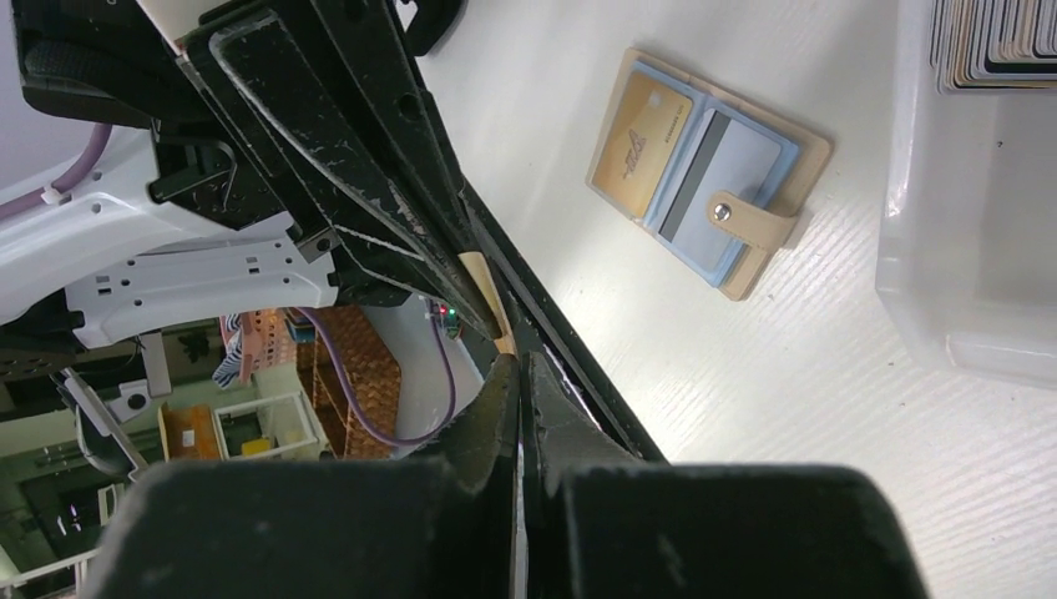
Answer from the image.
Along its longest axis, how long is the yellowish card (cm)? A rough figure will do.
~8 centimetres
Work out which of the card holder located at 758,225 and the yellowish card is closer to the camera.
the card holder
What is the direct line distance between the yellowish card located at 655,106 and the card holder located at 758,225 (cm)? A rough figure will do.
~11 centimetres
